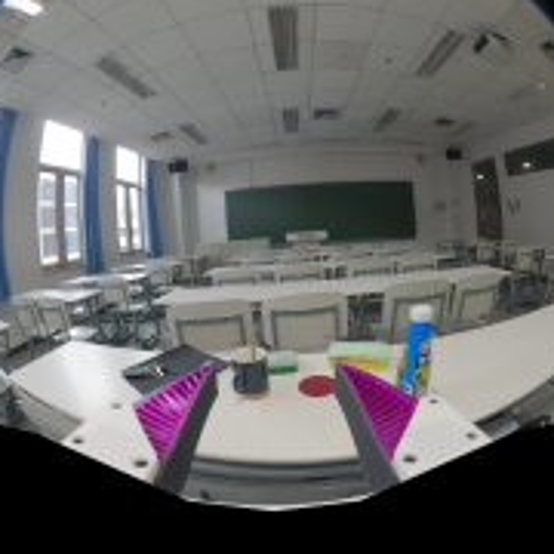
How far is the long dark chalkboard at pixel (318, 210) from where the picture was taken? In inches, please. 245.8
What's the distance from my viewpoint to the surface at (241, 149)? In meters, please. 5.592
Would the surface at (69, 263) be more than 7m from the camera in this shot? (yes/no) no
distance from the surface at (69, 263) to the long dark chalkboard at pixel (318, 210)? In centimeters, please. 539.0
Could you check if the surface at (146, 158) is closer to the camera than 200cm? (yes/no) no
